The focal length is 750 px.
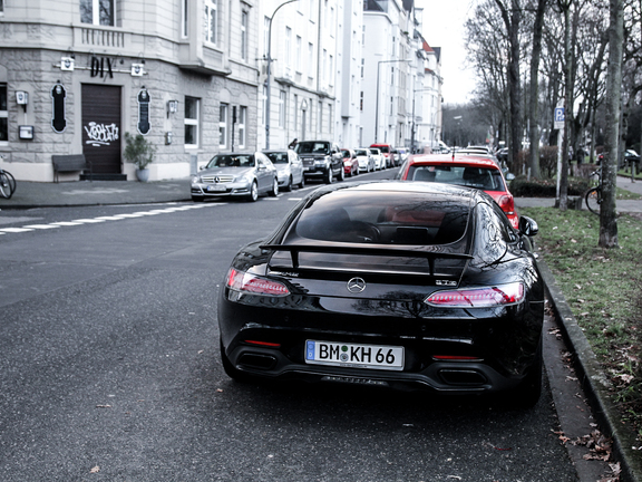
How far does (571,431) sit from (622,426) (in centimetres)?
40

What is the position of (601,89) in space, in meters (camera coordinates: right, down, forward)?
(16.16, -8.71, 43.15)

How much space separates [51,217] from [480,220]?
45.5 ft

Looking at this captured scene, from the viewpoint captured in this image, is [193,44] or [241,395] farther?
[193,44]

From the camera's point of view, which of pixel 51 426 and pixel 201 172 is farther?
pixel 201 172

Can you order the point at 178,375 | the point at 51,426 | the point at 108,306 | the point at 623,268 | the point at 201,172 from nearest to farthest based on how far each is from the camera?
the point at 51,426, the point at 178,375, the point at 108,306, the point at 623,268, the point at 201,172

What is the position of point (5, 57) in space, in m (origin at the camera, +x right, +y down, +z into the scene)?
(-11.21, -6.51, 26.69)

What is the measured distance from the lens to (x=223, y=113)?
1457 inches

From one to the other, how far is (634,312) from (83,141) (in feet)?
86.3

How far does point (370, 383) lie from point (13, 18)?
2632cm

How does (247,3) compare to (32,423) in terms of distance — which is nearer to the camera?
(32,423)

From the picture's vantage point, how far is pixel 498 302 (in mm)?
4174

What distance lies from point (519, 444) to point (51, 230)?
11.9 metres

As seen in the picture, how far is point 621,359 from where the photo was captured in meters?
5.29

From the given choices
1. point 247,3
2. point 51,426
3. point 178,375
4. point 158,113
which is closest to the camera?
point 51,426

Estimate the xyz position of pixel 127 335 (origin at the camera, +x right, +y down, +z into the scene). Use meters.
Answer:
(-1.67, 0.81, 6.47)

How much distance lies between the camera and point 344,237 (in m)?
4.89

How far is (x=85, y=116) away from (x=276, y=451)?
86.1 ft

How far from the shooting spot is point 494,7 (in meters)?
38.1

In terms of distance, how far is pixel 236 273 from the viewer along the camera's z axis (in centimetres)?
467

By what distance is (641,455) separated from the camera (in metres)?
3.64

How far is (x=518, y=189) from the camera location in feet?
82.6

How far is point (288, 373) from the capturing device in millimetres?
4353
